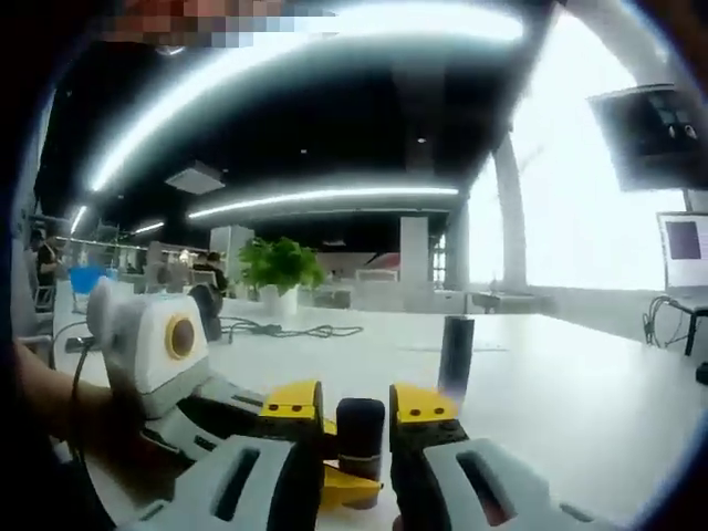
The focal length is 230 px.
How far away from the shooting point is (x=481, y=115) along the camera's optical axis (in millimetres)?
2019

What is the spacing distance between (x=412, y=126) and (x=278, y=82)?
1.589 metres

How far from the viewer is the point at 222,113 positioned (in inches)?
71.31

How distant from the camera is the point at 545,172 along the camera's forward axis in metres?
1.368

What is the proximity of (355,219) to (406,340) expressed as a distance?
15.611 ft

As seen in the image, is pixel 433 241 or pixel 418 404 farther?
pixel 433 241

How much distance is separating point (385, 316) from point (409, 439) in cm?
100.7

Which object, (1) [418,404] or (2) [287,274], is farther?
(2) [287,274]

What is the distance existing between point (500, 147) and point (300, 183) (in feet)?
10.348

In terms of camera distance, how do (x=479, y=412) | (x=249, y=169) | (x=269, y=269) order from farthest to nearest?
(x=249, y=169) → (x=269, y=269) → (x=479, y=412)

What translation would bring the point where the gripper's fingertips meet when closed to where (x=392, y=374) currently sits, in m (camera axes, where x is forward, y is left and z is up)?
(0.251, -0.036, -0.120)

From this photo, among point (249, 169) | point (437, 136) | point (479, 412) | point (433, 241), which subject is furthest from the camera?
point (433, 241)

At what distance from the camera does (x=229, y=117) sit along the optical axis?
1.922m

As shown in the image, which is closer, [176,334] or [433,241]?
[176,334]

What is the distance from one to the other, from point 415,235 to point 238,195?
3850 millimetres

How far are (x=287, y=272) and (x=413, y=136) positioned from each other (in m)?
2.568

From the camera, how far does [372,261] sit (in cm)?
510.2

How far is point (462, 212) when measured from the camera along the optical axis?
14.229ft

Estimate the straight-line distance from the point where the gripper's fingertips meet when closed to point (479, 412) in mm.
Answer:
206

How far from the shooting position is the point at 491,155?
262.4 cm

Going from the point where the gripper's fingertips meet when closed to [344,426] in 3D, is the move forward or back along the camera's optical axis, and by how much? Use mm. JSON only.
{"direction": "back", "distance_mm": 41}

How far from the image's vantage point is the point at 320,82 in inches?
65.44

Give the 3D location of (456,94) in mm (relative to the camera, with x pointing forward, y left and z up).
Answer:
(1771, -947, 1853)

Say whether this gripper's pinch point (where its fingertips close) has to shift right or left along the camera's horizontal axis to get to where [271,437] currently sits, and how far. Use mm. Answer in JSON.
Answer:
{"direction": "left", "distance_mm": 41}

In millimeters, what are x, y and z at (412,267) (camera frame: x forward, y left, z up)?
(5084, -1033, 129)

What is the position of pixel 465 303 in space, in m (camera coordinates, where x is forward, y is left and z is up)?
(2.558, -1.172, -0.359)

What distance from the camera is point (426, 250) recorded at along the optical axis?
5.140 meters
